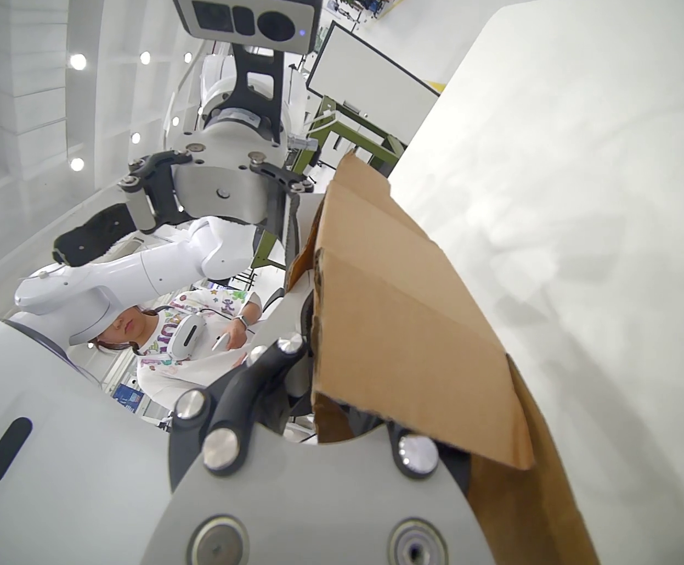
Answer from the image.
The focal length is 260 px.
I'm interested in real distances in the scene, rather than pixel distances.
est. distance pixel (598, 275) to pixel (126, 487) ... 56.6 cm
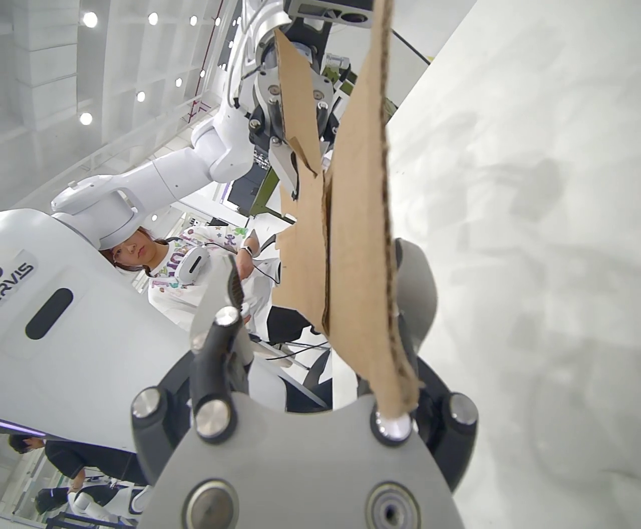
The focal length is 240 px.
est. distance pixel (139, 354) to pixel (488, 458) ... 45.0 cm
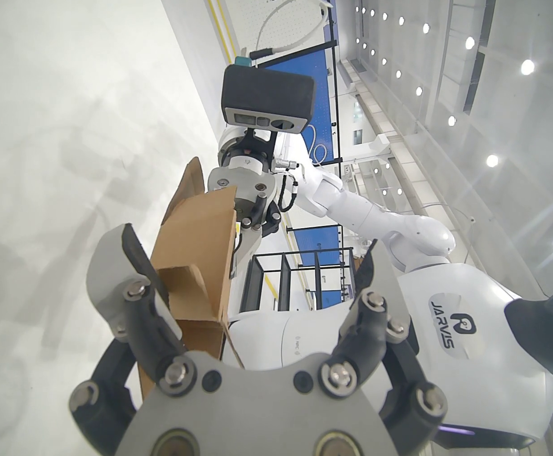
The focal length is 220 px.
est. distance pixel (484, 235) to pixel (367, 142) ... 329.6 cm
